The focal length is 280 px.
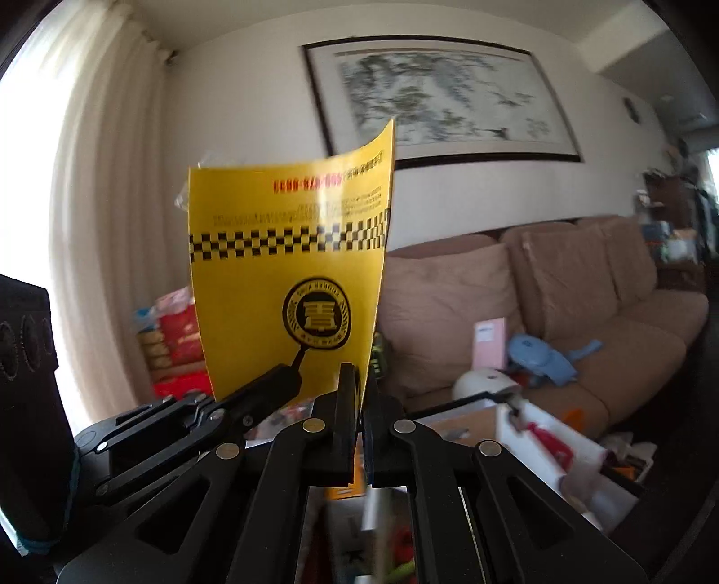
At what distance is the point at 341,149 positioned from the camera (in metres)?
1.210

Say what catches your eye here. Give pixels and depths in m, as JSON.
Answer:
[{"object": "upright yellow leaflet", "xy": [292, 261], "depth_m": 0.129}]

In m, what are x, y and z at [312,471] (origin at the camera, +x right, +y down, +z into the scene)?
(-0.011, 0.047, 0.065)

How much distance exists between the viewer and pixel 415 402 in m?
0.835

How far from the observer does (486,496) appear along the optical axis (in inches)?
1.98

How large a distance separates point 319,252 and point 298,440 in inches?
3.25

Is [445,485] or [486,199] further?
[486,199]

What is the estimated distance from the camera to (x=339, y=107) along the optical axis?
1.180 m

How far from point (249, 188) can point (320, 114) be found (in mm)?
1387

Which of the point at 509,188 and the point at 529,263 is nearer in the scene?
the point at 529,263

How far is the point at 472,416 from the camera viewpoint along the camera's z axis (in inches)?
13.01

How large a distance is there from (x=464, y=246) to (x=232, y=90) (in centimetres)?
149.7

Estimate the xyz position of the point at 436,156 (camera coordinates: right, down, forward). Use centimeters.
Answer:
(42.4, -71.8, 122.6)

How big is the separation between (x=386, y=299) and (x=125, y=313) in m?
1.032

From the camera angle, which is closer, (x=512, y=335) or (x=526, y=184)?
(x=512, y=335)

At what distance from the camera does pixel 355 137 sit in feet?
3.952

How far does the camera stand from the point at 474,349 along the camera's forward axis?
34.04 inches

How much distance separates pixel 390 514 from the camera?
0.753ft
